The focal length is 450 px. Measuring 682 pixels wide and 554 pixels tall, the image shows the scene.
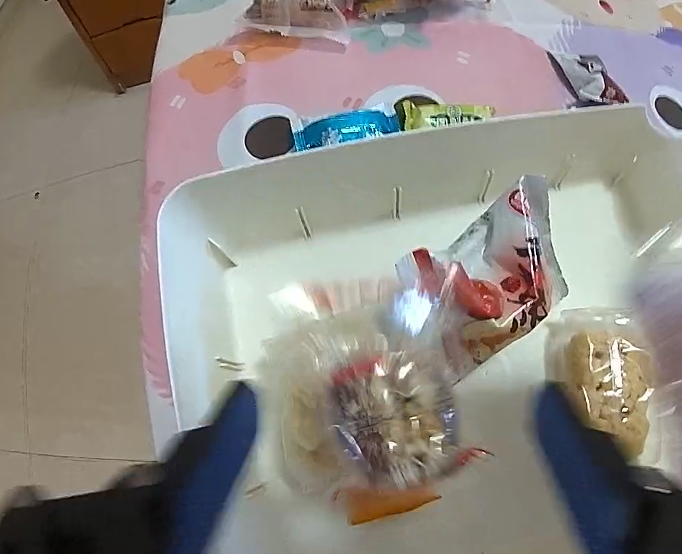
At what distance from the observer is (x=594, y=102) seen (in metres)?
0.30

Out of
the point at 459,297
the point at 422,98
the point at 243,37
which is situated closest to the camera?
the point at 459,297

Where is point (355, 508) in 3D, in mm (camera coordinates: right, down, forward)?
(5, 130, 226)

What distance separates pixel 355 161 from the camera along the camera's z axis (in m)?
0.22

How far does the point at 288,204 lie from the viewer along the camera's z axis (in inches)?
9.80

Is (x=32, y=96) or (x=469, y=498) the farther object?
(x=32, y=96)

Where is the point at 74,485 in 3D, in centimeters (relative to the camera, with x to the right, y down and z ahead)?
(-68.0, 50.9, 87.4)

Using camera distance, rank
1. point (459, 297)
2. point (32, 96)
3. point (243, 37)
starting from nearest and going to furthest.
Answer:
1. point (459, 297)
2. point (243, 37)
3. point (32, 96)

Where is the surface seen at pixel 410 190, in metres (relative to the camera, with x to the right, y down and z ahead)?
(0.040, -0.051, 0.255)

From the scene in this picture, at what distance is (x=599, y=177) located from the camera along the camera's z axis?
0.27 metres

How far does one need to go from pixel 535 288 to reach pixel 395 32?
26.3 centimetres

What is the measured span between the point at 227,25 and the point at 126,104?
3.434ft

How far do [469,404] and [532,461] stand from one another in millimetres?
55

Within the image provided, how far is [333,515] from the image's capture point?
23.7cm

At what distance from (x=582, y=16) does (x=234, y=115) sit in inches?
13.84

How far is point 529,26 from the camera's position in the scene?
0.34 meters

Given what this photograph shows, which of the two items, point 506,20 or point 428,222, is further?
point 506,20

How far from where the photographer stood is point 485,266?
219 mm

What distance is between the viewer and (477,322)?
210mm

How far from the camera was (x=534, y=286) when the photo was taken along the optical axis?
0.692ft

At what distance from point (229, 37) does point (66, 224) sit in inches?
39.28

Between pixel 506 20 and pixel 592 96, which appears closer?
pixel 592 96

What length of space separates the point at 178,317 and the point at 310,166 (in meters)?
0.10
